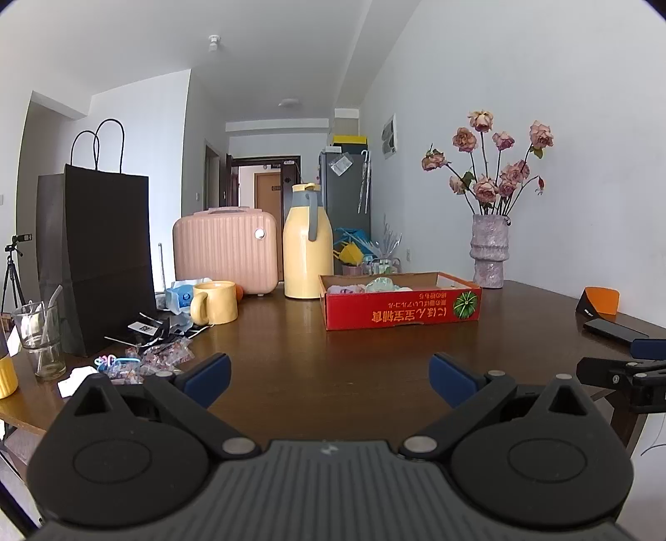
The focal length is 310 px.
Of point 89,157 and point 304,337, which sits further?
point 89,157

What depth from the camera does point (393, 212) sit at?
2.637 metres

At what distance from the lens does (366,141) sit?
3407 mm

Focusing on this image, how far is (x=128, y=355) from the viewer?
400 mm

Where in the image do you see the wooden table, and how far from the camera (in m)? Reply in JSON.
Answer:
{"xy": [316, 375], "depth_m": 0.399}

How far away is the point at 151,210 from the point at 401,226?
7.832ft

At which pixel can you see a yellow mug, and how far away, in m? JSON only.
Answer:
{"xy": [214, 302], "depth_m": 0.601}

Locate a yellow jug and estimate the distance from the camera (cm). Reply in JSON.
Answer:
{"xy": [307, 250], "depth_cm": 80.9}

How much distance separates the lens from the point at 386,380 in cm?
37.9

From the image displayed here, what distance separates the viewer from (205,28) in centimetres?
184.3

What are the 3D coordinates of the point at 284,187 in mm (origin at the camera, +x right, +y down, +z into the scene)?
(-788, -1508, 5001)

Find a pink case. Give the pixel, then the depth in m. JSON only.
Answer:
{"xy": [225, 250], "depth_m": 0.820}

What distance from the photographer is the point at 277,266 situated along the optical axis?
85.7cm

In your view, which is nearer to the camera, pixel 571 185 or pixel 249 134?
pixel 571 185

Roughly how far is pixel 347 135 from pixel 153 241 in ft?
8.246

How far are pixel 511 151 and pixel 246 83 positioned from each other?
3214mm

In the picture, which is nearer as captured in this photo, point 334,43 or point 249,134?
point 334,43

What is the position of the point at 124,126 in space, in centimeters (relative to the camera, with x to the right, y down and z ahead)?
(-220.6, -161.6, 248.7)

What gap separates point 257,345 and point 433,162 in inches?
25.44

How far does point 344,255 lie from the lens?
10.402 ft

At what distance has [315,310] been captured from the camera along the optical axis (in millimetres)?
718
